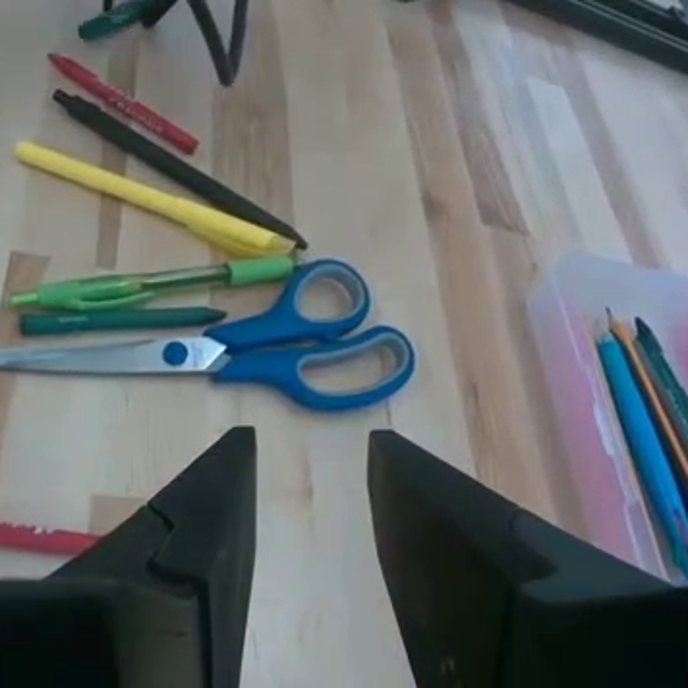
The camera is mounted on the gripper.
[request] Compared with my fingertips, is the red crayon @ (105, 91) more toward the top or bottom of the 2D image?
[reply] Top.
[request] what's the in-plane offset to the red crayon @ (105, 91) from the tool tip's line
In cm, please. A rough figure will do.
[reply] 9 left and 6 up
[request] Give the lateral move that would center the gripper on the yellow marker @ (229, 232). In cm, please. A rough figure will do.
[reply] 2 left
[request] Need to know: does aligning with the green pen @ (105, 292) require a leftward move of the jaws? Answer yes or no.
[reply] Yes.
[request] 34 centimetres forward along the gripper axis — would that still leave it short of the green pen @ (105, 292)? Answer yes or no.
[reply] No.
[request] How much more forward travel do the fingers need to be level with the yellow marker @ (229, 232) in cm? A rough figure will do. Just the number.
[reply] 20
